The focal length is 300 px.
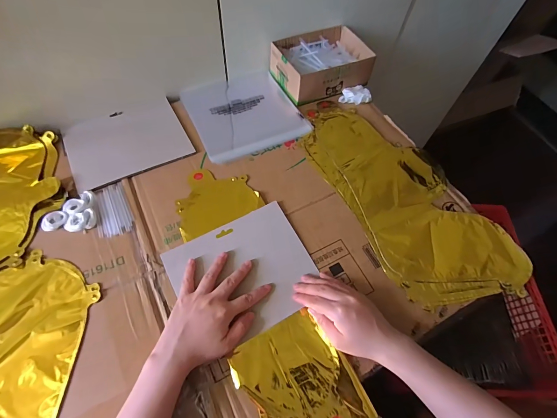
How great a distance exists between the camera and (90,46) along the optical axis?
53.3 centimetres

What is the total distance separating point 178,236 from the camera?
18.07 inches

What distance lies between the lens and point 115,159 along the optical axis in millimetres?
564

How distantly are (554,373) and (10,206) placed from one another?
1.11m

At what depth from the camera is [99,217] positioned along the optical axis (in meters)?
0.46

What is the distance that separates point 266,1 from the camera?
632mm

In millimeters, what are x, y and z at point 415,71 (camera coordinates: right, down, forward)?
(554, -554, 1201)

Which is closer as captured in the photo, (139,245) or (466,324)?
(139,245)

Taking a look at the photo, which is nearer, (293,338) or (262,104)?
(293,338)

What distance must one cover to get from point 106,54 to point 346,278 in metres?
0.57

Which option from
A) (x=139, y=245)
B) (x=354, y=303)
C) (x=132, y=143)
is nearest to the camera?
(x=354, y=303)

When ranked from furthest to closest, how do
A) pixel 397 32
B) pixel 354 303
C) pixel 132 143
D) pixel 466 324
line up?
1. pixel 397 32
2. pixel 466 324
3. pixel 132 143
4. pixel 354 303

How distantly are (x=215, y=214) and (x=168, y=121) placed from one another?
27.5cm

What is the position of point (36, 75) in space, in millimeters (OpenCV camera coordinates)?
(-396, -218, 498)

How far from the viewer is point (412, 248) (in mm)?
469

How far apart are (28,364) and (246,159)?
0.41 metres

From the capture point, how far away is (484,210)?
890mm

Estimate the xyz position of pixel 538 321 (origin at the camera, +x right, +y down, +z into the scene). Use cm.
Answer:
(62.4, 27.1, 71.3)

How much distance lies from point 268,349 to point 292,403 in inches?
2.61

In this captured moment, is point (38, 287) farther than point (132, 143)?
No

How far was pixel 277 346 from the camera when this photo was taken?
1.288 ft

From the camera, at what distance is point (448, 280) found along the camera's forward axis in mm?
451

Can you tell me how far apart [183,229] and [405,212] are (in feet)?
1.17
